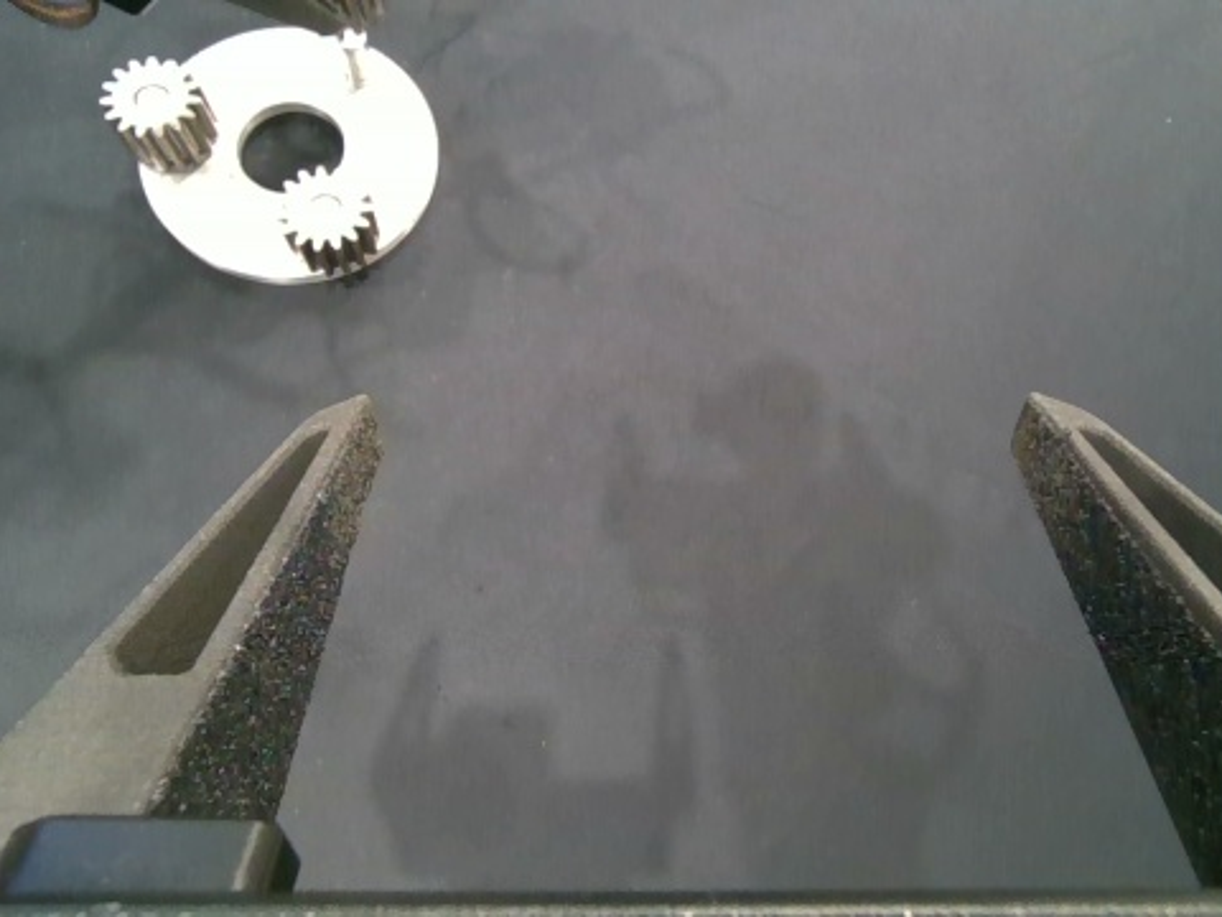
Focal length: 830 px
### Would the white disc be on the left or right hand side of a person looking over the camera's shoulder?
[a] left
[b] right
[a]

### Sorting detections by x descending, would the white disc come before or after an object sitting exactly at the image centre?
[a] after
[b] before
[a]

